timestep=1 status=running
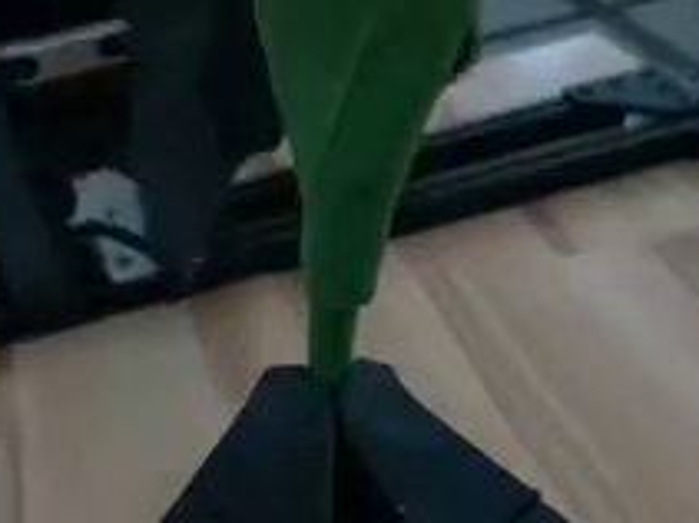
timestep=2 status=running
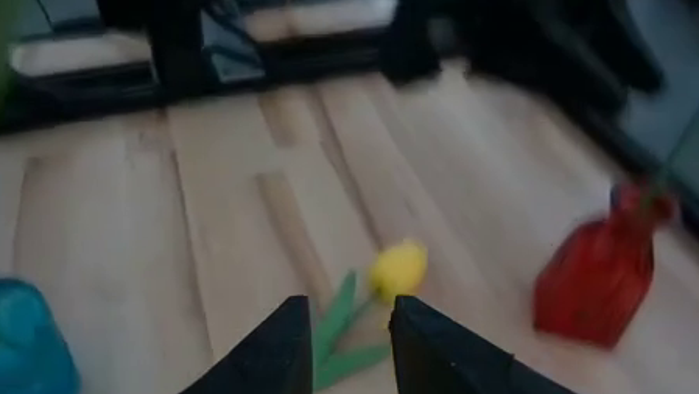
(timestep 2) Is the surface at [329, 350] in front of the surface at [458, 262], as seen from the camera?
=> Yep
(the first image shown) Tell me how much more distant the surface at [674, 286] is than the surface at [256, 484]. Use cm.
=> About 44.5 cm
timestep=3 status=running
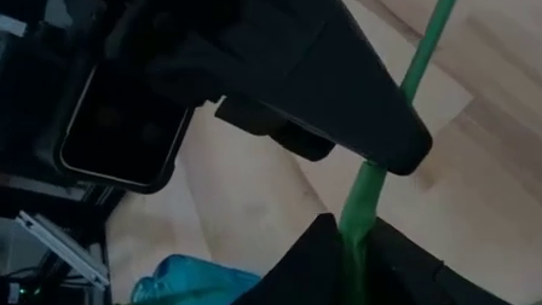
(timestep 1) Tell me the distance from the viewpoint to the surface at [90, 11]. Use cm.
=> About 21.1 cm
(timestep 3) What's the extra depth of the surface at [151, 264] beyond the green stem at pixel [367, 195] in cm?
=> About 39.2 cm
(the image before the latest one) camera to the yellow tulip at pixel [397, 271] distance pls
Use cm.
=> About 35.2 cm
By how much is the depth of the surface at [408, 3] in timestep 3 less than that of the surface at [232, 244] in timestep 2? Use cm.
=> 8.0 cm
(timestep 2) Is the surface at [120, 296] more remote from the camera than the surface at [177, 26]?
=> Nope
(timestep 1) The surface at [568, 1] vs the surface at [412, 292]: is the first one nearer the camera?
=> Nope
